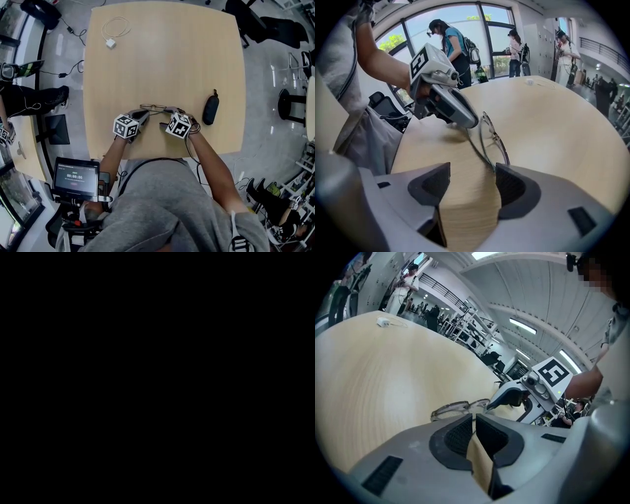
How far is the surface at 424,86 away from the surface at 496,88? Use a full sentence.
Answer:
A string stretched from the surface at 424,86 to the surface at 496,88 would measure 34.2 cm.
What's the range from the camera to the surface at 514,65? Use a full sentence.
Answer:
Along the camera's viewing axis, the surface at 514,65 is 136.2 cm out.
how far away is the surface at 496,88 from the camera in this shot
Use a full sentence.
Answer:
The range from the camera to the surface at 496,88 is 35.0 cm.
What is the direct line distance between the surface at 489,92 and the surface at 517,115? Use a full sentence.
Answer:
The surface at 489,92 and the surface at 517,115 are 19.7 cm apart.
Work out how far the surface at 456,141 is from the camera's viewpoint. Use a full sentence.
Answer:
The camera is separated from the surface at 456,141 by 17.8 cm.
